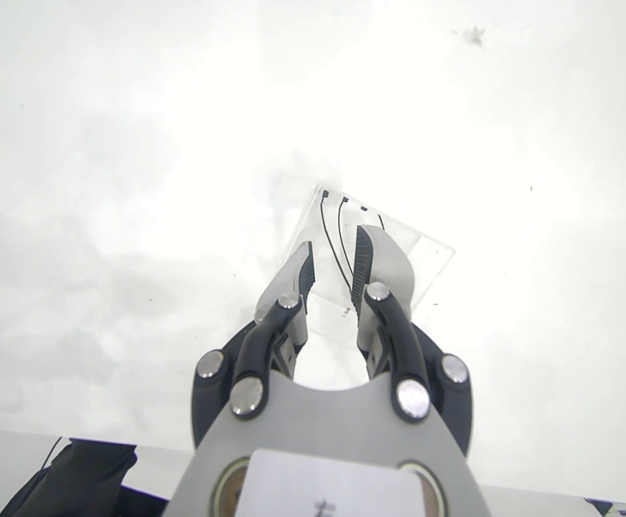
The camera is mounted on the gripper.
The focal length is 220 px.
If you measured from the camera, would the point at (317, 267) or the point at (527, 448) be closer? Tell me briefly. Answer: The closer one is the point at (317, 267).
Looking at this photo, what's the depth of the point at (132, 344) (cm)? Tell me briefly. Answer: Close to 20.0 cm.
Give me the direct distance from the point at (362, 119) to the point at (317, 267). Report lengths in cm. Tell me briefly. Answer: They're about 11.0 cm apart.
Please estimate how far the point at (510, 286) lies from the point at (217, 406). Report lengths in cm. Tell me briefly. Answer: Looks like 21.4 cm.
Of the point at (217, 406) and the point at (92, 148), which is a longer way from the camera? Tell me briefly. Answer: The point at (92, 148), it's more distant.
